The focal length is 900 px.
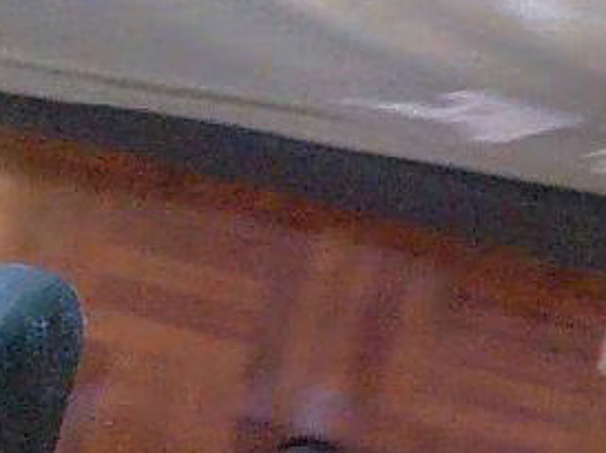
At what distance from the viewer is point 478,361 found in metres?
0.67

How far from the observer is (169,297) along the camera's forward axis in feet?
2.29

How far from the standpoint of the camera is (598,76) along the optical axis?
9.53 inches

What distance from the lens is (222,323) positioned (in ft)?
2.29

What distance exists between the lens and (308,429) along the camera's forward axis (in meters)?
0.69

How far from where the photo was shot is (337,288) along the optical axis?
683 mm

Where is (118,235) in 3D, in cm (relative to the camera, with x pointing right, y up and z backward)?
(-14.0, -0.7, -71.0)

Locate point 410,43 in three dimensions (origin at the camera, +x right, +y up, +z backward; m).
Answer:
(0.037, 0.062, -0.302)

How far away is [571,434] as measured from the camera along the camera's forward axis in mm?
654

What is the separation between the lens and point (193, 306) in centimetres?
70.0

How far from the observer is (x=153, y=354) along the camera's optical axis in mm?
702
